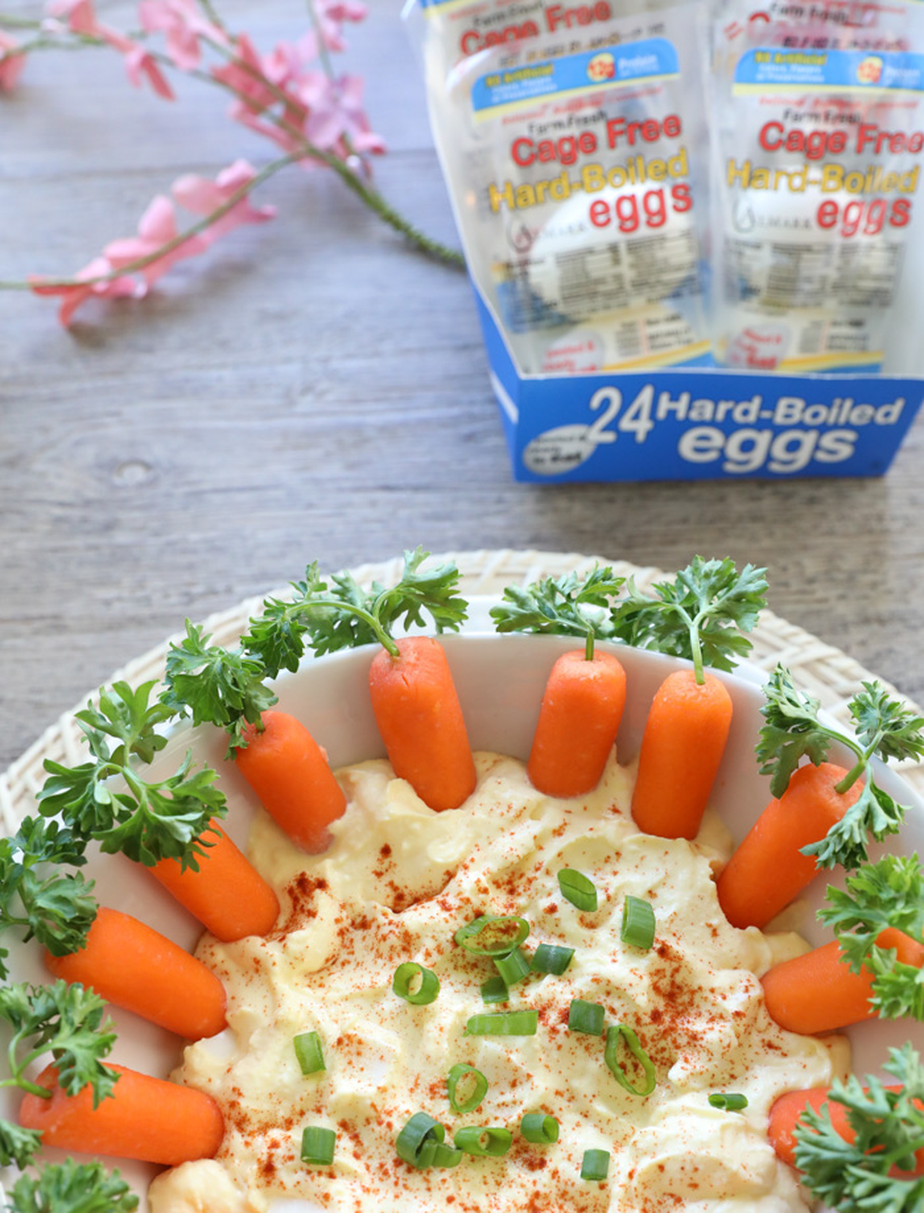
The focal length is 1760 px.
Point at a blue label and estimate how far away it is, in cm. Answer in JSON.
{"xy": [574, 75], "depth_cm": 53.6}
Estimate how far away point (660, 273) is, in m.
0.544
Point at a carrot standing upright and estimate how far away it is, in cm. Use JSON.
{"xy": [689, 693], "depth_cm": 42.1}
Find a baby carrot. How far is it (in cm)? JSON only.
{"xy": [128, 1118], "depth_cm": 38.8}
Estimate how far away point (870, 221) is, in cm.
53.2
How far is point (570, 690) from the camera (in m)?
0.425
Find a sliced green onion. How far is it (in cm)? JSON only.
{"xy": [638, 1056], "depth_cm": 41.0}
